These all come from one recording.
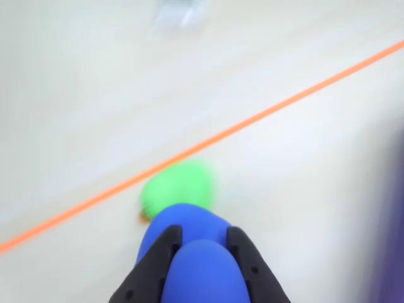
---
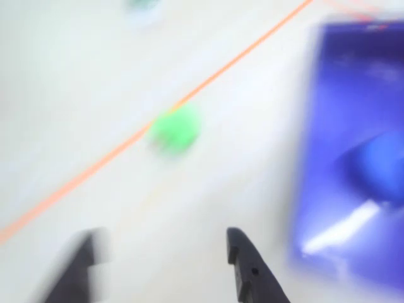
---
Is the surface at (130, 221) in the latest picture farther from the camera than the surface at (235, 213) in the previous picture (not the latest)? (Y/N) Y
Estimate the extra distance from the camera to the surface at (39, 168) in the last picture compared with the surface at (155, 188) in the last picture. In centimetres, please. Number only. 6.2
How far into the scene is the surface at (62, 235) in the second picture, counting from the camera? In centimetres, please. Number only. 30.8
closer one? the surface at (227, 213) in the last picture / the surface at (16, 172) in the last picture surface at (227, 213) in the last picture
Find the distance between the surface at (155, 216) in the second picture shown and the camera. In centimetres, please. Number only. 27.5
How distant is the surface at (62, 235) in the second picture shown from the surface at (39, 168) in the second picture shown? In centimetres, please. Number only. 12.7
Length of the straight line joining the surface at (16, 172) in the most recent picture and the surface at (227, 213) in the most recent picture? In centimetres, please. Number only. 35.4
